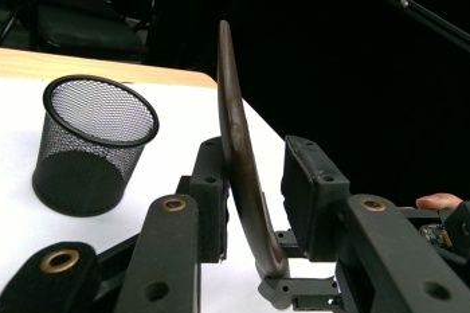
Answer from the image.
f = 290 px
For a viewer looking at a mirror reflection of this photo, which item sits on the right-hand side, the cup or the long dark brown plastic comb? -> The cup.
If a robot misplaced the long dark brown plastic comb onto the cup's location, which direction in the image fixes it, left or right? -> Right.
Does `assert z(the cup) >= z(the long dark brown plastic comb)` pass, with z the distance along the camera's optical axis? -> Yes.
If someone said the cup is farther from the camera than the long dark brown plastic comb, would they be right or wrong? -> Right.
